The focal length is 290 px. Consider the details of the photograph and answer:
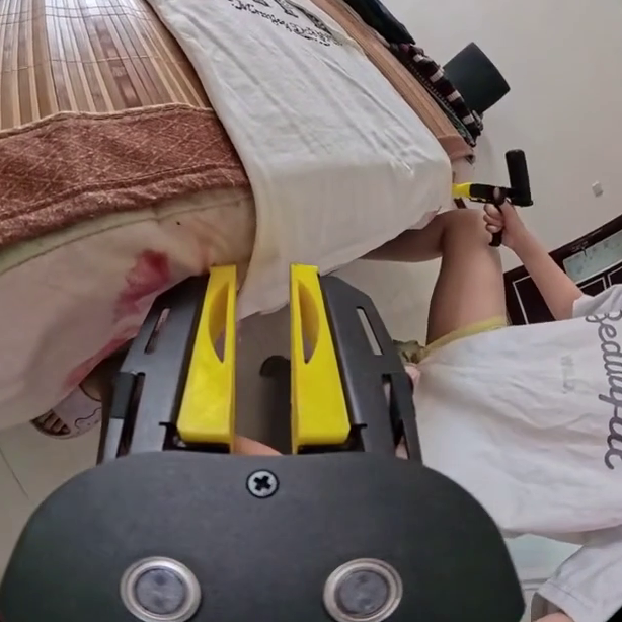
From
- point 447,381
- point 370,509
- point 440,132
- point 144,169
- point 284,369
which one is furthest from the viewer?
point 284,369

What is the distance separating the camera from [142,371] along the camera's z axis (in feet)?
0.24

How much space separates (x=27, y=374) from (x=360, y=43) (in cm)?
100.4

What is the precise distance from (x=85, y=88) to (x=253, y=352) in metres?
0.91

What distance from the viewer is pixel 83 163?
0.351 feet

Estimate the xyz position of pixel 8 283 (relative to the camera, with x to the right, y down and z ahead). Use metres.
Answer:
(-0.147, -0.007, 0.088)

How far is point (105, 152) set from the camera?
118 millimetres

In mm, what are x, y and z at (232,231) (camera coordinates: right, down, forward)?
(-56, -57, 194)

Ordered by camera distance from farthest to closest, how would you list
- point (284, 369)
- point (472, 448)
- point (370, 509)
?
point (284, 369), point (472, 448), point (370, 509)

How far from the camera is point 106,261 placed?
12.6 centimetres

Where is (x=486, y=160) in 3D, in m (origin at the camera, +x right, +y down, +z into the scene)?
(1.899, -1.441, 2.441)

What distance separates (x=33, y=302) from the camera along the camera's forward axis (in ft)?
0.33

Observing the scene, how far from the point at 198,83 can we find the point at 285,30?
1.145 ft

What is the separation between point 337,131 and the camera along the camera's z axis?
29.1cm

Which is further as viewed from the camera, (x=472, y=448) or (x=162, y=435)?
(x=472, y=448)

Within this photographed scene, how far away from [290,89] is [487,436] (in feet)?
1.73

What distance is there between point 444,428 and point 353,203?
0.36m

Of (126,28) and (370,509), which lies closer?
(370,509)

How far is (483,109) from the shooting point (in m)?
1.86

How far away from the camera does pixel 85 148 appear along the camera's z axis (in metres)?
0.11

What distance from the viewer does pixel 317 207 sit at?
255 millimetres

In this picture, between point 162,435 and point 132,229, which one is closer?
point 162,435

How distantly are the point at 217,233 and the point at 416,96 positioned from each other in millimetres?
821
